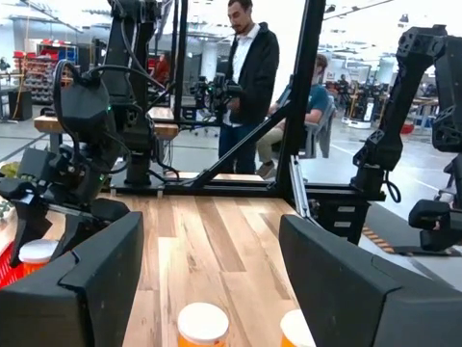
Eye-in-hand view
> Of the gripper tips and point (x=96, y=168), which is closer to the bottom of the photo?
The gripper tips are nearer the bottom of the photo than point (x=96, y=168).
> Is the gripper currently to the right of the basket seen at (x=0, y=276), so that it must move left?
Yep
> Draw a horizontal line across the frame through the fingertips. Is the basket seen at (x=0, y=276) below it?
Yep.
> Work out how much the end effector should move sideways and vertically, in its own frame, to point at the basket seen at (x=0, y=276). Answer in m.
It's 0.220 metres to the left and 0.166 metres down.
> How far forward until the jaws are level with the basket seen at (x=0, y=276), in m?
It's 0.188 metres.
